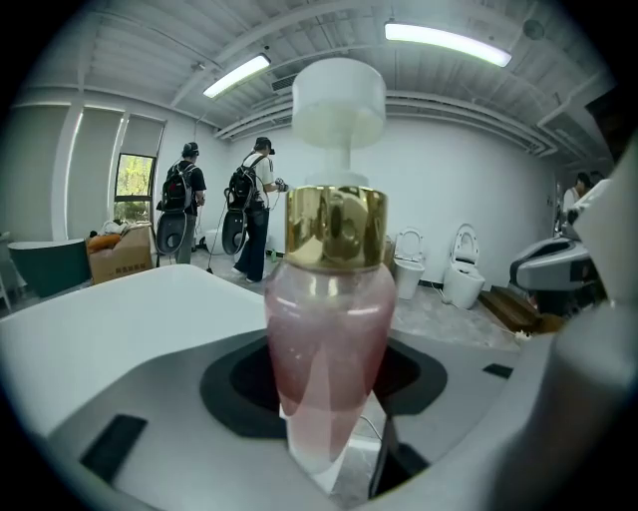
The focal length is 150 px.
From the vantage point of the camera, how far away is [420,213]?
5.948 ft

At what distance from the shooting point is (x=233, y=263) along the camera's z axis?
82.17 inches

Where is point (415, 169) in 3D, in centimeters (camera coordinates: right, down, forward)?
(129.0, -117.2, 171.8)

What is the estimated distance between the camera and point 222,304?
0.328 m

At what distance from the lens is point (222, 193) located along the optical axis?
279.7 cm

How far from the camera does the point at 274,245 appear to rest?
2656 mm

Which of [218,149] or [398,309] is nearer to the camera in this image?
[398,309]

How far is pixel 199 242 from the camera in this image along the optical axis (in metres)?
2.523

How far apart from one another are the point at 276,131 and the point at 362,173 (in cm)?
179.5

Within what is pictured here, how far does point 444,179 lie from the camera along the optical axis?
5.267 ft

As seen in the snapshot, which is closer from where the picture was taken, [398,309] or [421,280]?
[398,309]

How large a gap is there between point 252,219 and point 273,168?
152.9 centimetres

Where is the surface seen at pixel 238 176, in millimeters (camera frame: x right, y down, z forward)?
(-788, -743, 1233)

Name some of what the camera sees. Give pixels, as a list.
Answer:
- bottle (331, 349)

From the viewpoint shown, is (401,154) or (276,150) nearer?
(401,154)

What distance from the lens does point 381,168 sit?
6.125 ft

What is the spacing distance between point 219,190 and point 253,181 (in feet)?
7.299

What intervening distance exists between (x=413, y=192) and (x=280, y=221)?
2118 millimetres
